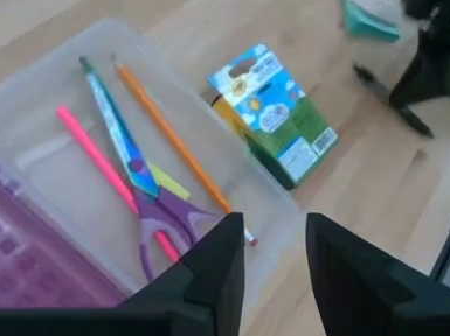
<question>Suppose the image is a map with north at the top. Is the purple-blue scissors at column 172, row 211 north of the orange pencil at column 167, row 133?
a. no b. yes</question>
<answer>a</answer>
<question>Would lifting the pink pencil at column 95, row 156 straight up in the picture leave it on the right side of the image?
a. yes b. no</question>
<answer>b</answer>
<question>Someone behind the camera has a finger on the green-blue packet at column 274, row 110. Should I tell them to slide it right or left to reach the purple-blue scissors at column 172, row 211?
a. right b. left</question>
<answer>b</answer>
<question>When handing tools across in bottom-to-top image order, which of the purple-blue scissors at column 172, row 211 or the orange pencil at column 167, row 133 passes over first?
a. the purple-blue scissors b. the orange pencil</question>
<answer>a</answer>
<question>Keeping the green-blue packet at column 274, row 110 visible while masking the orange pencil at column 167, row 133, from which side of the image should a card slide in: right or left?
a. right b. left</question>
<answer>b</answer>
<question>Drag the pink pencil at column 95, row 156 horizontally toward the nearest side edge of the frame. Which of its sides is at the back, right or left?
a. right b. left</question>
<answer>a</answer>
